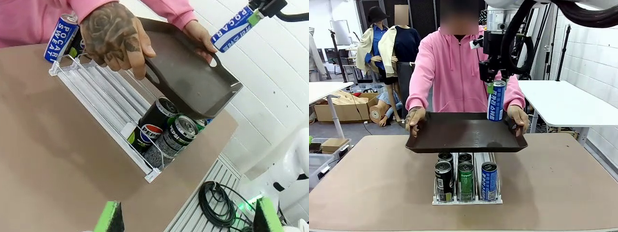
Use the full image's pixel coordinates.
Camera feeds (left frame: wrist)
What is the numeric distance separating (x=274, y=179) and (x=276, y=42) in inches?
47.72

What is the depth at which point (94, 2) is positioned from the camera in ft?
1.263

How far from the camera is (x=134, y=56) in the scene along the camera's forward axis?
0.392 meters

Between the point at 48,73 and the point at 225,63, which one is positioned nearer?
the point at 48,73

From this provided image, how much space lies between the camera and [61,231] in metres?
0.349

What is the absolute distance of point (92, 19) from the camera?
388mm

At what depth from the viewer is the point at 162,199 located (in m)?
0.527

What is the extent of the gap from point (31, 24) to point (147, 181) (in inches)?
21.66

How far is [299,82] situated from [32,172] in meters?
1.835

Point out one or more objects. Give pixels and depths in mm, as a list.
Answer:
- held can (235, 28): 556 mm
- tray (190, 76): 592 mm

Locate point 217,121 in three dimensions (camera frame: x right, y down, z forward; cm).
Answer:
(25.3, 1.8, 98.8)

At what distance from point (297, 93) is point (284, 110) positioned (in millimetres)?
177

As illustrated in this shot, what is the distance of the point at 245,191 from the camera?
0.942m

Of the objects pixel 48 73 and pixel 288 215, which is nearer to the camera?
pixel 48 73

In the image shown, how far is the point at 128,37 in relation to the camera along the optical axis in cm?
38.6

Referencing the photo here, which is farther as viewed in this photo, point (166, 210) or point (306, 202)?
point (306, 202)

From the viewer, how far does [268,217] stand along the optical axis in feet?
0.342

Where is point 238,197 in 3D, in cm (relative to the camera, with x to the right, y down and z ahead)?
(34.1, 32.8, 93.1)
